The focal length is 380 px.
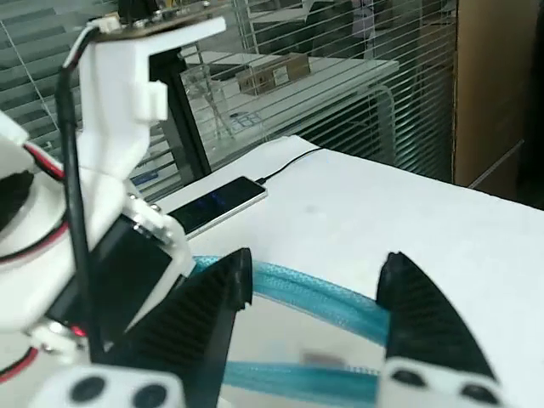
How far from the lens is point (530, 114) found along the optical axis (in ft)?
4.84

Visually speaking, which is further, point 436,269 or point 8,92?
point 8,92

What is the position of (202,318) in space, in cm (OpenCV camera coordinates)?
(-2.0, 3.0, 10.0)

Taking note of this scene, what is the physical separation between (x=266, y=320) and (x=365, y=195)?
0.19 metres

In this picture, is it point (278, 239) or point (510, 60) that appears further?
point (510, 60)

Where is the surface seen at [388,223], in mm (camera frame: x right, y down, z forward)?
(113, 21, 402)

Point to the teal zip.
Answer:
[331,299]

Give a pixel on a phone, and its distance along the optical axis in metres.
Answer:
(217, 205), 0.486 metres

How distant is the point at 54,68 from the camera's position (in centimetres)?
52.5

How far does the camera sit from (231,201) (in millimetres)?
484

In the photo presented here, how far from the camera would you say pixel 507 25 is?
1.13 m

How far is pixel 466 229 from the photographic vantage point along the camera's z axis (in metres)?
0.38

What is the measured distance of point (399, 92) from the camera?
100.1 cm

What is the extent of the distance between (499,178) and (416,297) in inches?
61.24

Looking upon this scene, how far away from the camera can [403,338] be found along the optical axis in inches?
3.46

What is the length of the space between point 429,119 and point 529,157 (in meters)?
0.74

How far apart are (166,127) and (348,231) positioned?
1.225ft

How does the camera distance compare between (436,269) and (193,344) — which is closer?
(193,344)

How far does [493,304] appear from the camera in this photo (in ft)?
1.01
